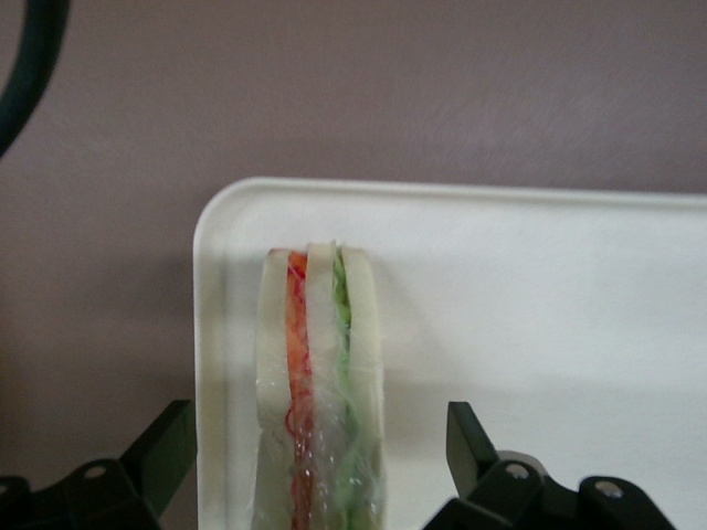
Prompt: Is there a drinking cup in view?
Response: No, there is no cup in view.

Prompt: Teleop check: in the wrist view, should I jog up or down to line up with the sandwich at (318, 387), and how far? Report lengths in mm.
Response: Around 9 mm up, I think.

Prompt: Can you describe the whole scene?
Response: A white tray with rounded corners rests on a plain brownish surface, and a wrapped sandwich with red and green fillings lies near its left side. Two black gripper fingers reach in from the bottom, one on each side of the sandwich. Part of a dark curved object shows in the top left corner.

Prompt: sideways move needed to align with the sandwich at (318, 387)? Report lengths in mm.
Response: Roughly 2 mm to the left for the sandwich at (318, 387).

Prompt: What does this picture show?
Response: A plastic-wrapped sandwich lies on a white tray, with the black fingers of a gripper at the bottom of the view.

